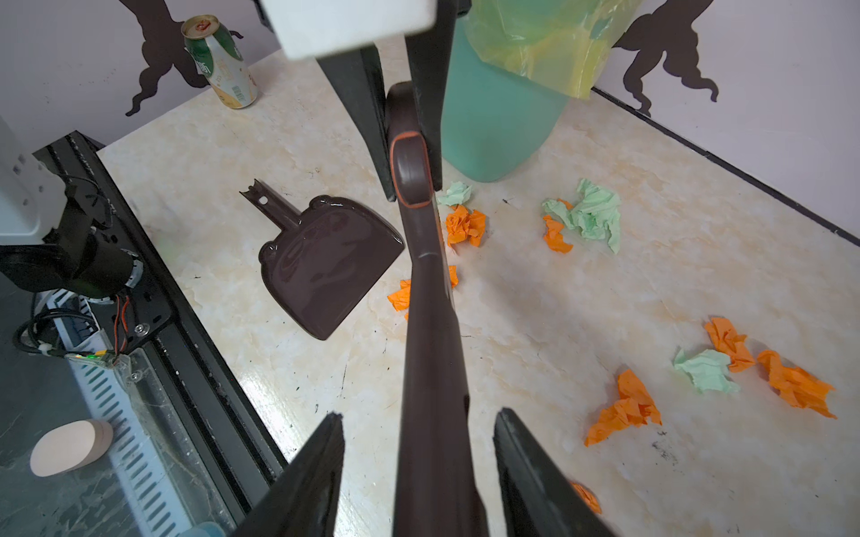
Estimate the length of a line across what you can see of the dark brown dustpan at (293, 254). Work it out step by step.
Physical size ≈ 15.6 cm
Endpoints: (266, 287), (343, 197)
Apparent size = √((343 − 266)² + (287 − 197)²) = 118 px
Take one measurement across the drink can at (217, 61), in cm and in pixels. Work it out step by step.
Physical size ≈ 6.9 cm
Endpoints: (199, 73), (238, 50)
Apparent size = √((238 − 199)² + (73 − 50)²) = 45 px
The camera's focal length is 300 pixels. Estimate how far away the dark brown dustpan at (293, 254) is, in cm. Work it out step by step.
Depth = focal length × physical size / apparent size = 300 × 15.6 / 118 = 39.7 cm
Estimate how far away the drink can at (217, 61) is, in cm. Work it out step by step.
Depth = focal length × physical size / apparent size = 300 × 6.9 / 45 = 46.0 cm
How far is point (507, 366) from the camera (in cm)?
35.4
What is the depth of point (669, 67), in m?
0.491
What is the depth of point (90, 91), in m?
0.501
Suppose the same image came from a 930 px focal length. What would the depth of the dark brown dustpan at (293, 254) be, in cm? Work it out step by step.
Depth = focal length × physical size / apparent size = 930 × 15.6 / 118 = 122.9 cm
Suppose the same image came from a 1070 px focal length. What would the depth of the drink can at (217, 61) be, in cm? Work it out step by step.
Depth = focal length × physical size / apparent size = 1070 × 6.9 / 45 = 164.1 cm
